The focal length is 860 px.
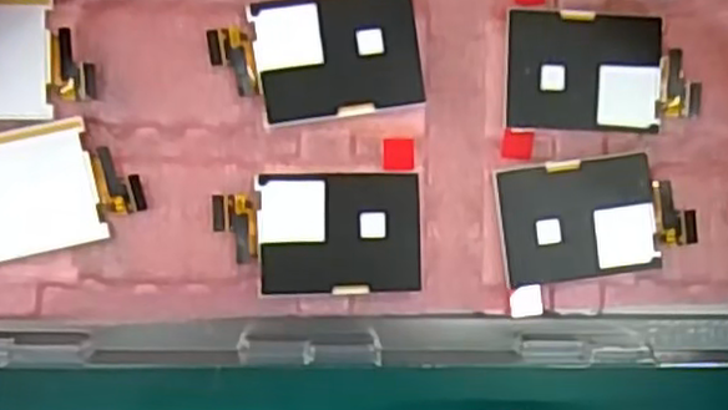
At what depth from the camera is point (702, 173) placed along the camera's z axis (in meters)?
0.260

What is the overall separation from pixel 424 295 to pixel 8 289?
0.387 feet

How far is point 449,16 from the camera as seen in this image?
0.838ft

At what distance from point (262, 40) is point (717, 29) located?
136mm

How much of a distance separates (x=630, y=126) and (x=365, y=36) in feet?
0.269

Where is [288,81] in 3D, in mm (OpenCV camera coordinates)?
(-21, -35, 245)

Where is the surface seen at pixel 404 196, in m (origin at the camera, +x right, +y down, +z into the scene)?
(0.012, -0.002, 0.248)

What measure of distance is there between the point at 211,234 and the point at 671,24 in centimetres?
15.0

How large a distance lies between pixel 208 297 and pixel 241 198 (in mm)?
30

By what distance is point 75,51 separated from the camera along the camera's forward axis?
0.799 ft

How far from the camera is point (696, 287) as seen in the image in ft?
0.854

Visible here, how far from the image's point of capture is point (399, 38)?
0.246 m

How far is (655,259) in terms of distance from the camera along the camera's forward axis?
0.834 feet

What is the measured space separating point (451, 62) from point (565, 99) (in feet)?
0.115

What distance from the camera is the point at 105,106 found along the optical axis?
246 mm

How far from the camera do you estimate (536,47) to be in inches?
9.84

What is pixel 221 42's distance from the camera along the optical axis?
0.245m

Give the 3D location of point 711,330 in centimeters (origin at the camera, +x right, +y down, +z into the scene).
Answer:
(11.2, 4.1, 27.3)
